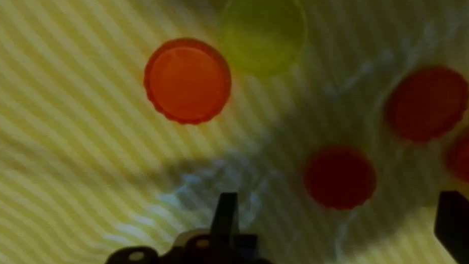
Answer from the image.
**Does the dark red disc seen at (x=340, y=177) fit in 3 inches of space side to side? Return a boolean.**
True

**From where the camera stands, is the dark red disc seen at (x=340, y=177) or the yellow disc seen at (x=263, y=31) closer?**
The yellow disc.

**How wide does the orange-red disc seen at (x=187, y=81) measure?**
1.3 inches.

